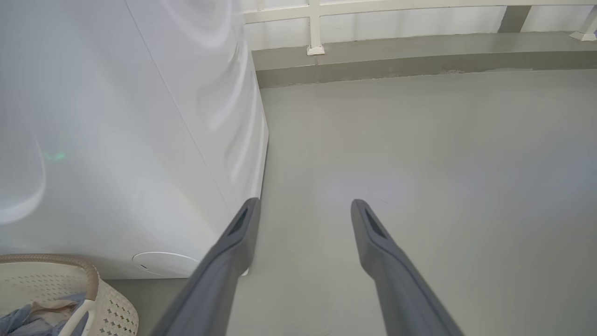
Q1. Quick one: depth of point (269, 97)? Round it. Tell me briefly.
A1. Point (269, 97) lies at roughly 85 centimetres from the camera.

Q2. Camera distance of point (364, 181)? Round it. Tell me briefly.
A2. The camera depth at point (364, 181) is 53 centimetres.

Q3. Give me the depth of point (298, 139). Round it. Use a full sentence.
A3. Seen from the camera, point (298, 139) lies at a depth of 66 centimetres.

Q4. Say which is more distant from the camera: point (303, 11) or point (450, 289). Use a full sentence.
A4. Depth comparison of point (303, 11) and point (450, 289): the farther is point (303, 11).

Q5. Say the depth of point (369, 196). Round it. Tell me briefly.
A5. The camera sees point (369, 196) at a depth of 50 centimetres.

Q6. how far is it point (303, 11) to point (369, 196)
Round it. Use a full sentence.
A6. The segment joining point (303, 11) and point (369, 196) has a length of 67 centimetres.

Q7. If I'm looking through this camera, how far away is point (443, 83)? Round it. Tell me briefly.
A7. In camera coordinates, point (443, 83) has a depth of 82 centimetres.

